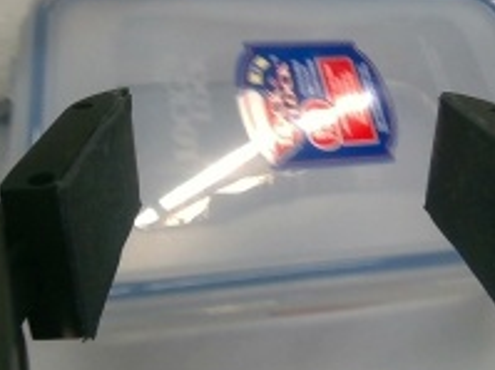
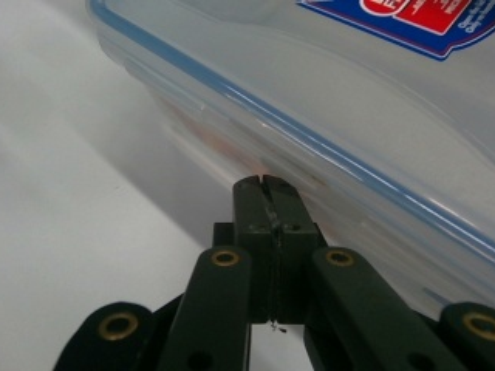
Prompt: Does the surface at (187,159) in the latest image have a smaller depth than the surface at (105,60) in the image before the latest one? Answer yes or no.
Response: Yes.

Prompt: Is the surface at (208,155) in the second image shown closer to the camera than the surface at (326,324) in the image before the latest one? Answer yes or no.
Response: Yes.

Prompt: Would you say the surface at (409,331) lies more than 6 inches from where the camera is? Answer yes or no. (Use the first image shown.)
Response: Yes.

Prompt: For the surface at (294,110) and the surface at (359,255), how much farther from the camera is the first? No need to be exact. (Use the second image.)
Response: 4 inches.

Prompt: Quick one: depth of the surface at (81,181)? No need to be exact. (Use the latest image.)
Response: 6 inches.

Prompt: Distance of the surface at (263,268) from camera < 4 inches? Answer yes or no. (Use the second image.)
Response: Yes.

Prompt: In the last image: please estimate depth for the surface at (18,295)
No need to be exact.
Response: 5 inches.

